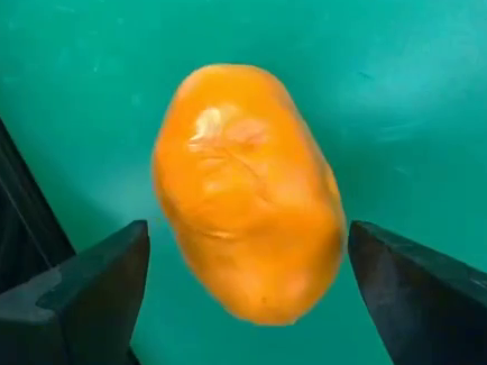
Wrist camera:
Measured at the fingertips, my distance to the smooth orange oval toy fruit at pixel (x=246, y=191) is 1.3 centimetres.
